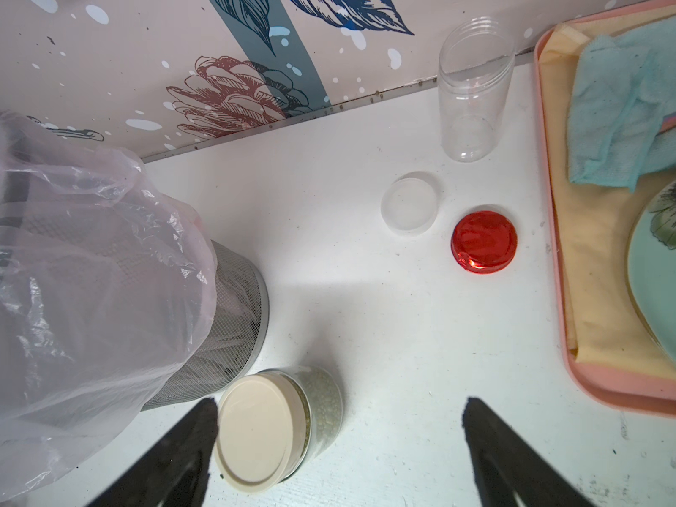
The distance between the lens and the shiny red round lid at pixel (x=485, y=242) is 30.2cm.
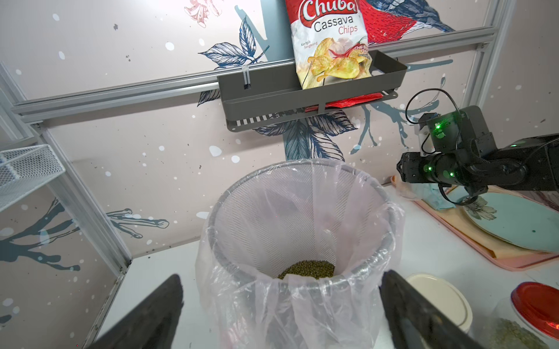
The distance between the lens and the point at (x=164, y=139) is 51.6cm.
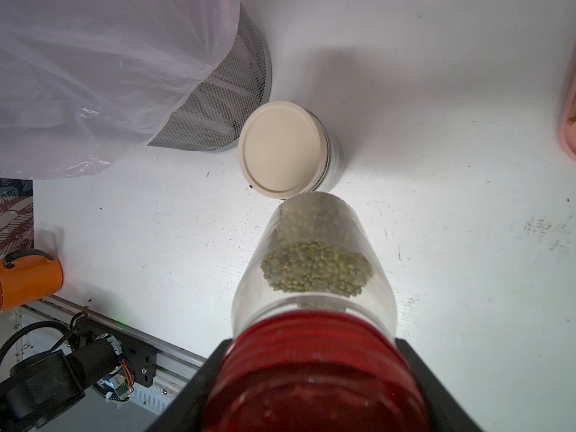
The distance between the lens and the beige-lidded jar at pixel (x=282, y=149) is 21.4cm.
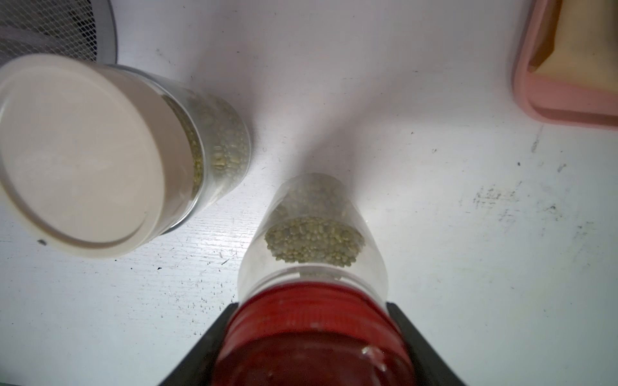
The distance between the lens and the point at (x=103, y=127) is 8.6cm.
